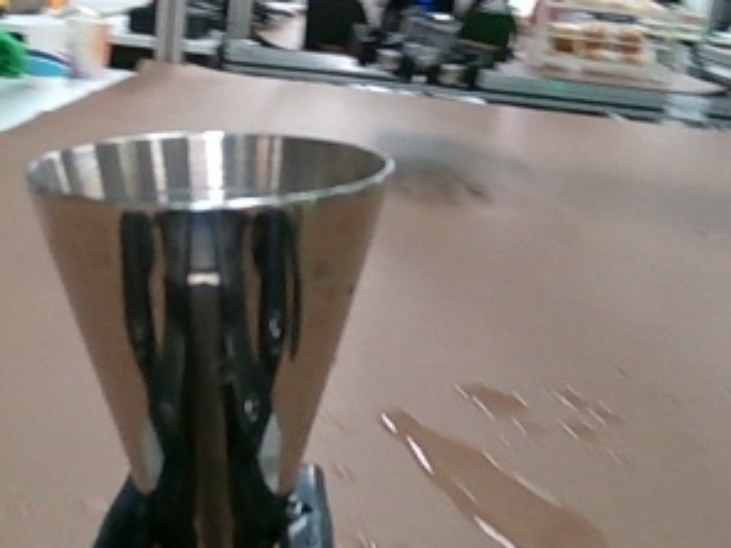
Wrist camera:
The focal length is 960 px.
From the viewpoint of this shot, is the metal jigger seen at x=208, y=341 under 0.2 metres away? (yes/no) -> Yes
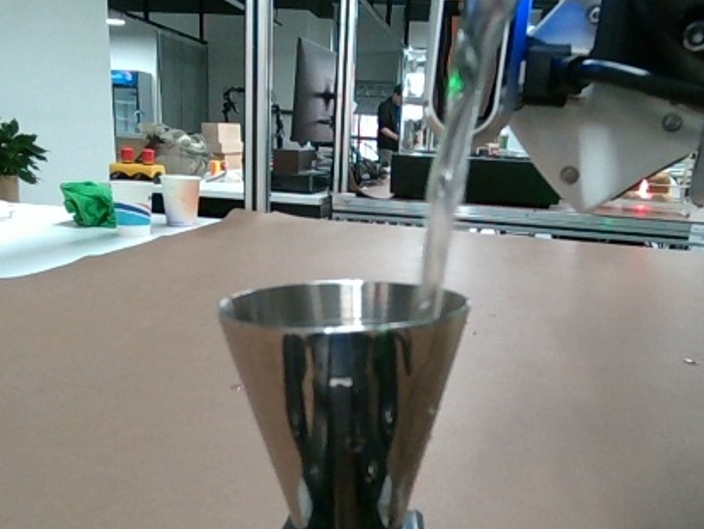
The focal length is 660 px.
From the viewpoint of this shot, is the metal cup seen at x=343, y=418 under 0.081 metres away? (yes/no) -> No
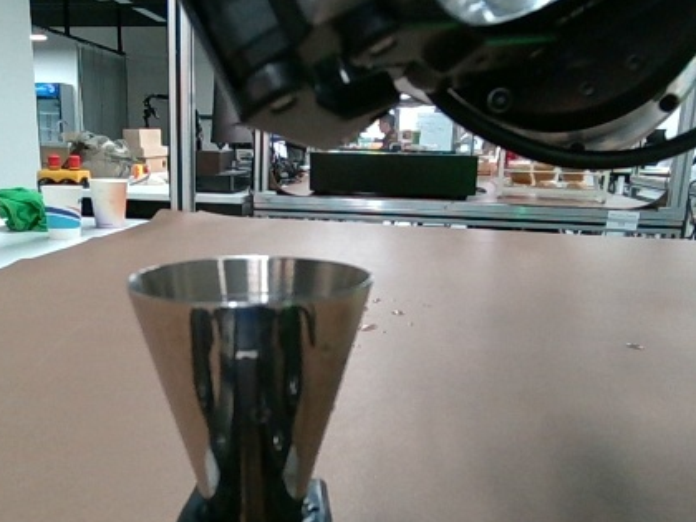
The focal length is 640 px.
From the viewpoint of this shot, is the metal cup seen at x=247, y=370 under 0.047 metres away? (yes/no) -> No
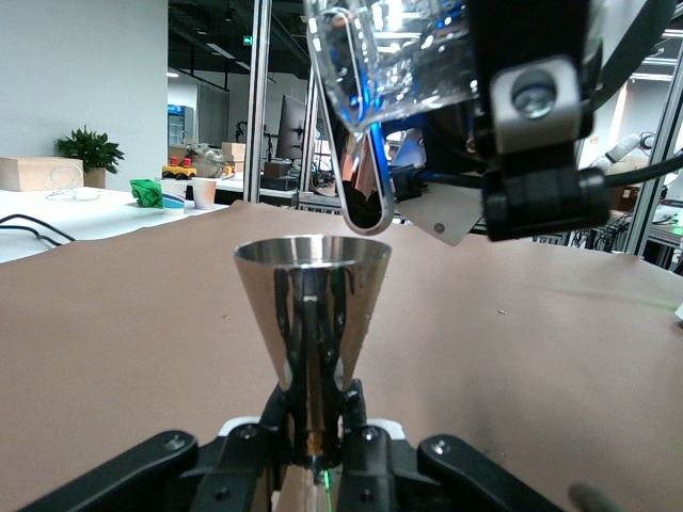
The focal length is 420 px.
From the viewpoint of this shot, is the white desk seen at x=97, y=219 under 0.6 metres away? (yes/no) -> No
